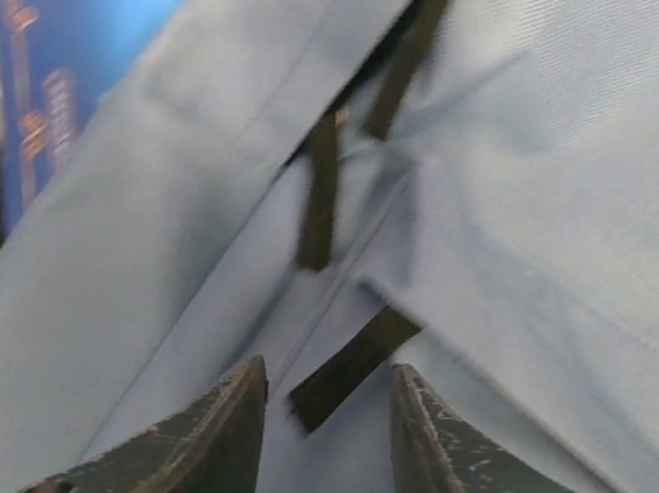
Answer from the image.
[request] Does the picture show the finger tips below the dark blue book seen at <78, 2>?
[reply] Yes.
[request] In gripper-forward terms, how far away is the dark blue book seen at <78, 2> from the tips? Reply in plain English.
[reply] Counting only the direction the gripper points, the dark blue book seen at <78, 2> is ahead of the jaw tips by 0.117 metres.
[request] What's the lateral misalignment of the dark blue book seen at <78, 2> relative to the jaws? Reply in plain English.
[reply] Lining my fingers up with the dark blue book seen at <78, 2> takes a sideways move of 0.082 metres to the left.
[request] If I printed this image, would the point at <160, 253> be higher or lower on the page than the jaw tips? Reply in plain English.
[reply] The point at <160, 253> is higher in the image.
